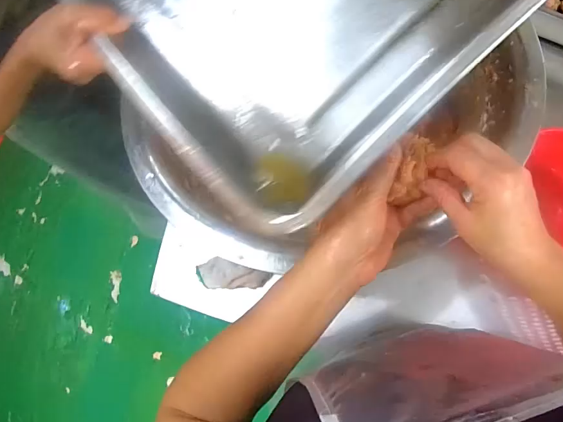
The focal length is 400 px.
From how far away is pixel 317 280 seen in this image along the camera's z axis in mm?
292

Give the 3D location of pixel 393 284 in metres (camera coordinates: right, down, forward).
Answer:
(0.160, 0.108, 0.550)

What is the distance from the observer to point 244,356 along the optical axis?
0.985 feet

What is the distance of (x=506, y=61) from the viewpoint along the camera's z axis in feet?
1.387

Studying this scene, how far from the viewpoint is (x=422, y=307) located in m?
0.529

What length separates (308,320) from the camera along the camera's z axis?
11.95 inches

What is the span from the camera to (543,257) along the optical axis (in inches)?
9.77

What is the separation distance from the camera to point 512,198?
24.2cm

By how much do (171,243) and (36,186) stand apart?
150.5cm

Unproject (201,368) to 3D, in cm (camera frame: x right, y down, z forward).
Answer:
(-7.2, 12.6, 30.4)

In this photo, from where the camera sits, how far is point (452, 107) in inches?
21.21

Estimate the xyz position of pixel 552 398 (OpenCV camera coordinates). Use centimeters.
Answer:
(14.6, 11.1, 16.7)

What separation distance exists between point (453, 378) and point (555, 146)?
1.358 feet

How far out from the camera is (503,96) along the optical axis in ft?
1.393
